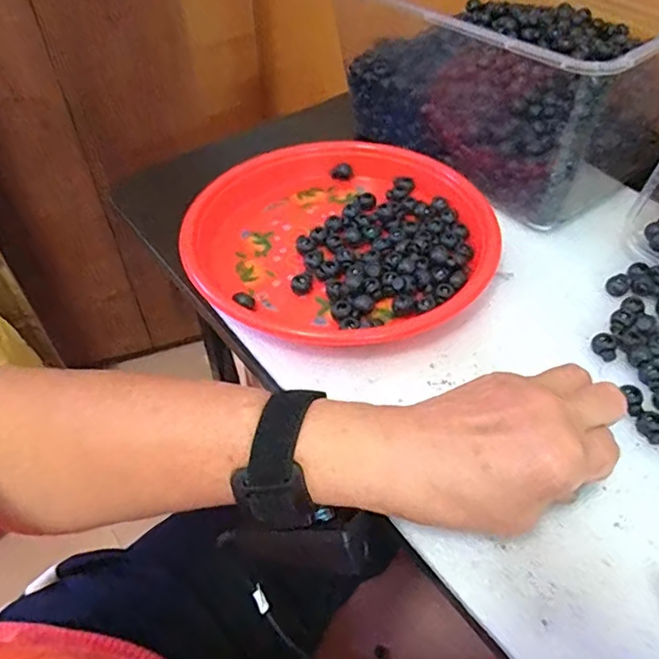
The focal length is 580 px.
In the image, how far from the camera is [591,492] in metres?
0.33

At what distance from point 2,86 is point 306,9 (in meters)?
0.59

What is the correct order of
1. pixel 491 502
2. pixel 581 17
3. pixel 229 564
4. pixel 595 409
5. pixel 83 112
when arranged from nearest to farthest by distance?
1. pixel 491 502
2. pixel 595 409
3. pixel 229 564
4. pixel 581 17
5. pixel 83 112

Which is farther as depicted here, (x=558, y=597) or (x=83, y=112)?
(x=83, y=112)

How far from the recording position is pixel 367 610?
3.181 ft

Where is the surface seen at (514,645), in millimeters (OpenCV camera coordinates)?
(87, 149, 272)

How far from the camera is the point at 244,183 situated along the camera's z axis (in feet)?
1.65

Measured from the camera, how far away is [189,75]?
107.2cm

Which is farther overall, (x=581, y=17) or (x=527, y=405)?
(x=581, y=17)

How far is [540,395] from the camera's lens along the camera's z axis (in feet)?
0.91

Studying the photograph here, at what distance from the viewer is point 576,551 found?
1.001 feet

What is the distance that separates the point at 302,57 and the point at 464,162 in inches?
36.16

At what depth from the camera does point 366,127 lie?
588mm

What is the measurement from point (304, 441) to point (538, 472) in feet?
0.35

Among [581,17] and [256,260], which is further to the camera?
[581,17]

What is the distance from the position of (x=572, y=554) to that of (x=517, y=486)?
0.08 m

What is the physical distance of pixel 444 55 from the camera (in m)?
0.57

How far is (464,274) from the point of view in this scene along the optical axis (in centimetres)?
42.5

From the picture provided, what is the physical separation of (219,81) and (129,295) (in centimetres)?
48.2

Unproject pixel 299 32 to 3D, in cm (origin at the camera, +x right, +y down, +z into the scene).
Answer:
(-6.3, -63.3, 122.5)

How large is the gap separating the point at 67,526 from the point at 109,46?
902 mm

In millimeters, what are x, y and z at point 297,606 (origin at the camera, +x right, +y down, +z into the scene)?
(-28, 241, 501)

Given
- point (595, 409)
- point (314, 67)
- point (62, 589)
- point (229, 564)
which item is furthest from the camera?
point (314, 67)
